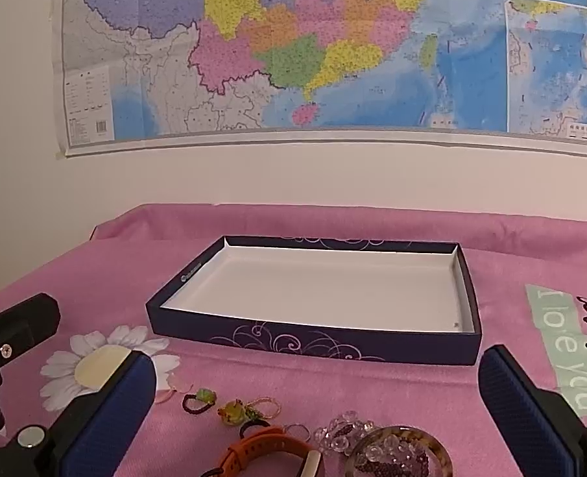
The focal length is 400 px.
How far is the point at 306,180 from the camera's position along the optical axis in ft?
1.882

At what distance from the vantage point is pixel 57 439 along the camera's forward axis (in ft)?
0.214

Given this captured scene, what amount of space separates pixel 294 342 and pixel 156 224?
41.5 cm

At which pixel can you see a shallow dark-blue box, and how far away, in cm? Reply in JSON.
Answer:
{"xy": [313, 339], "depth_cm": 31.5}

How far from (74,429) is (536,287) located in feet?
1.416

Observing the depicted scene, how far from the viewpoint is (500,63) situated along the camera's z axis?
43.3 centimetres

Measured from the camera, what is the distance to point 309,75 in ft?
1.702

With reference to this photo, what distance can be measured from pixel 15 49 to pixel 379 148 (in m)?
0.830

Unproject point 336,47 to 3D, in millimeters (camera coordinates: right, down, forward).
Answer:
(56, -258, 491)

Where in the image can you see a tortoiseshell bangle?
(399, 476)

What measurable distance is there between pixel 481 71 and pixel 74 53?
70.5 cm

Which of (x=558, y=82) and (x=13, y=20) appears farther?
(x=13, y=20)

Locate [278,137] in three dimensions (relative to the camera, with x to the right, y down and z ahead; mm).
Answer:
(-22, -145, 565)

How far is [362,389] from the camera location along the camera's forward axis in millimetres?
280

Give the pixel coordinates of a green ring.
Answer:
[200,401]

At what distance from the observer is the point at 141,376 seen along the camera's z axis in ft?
0.320

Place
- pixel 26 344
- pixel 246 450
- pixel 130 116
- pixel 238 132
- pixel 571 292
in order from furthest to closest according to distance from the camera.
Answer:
pixel 130 116
pixel 238 132
pixel 571 292
pixel 246 450
pixel 26 344

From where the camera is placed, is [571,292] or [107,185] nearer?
[571,292]

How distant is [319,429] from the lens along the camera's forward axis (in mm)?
245

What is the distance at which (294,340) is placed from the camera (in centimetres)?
32.0
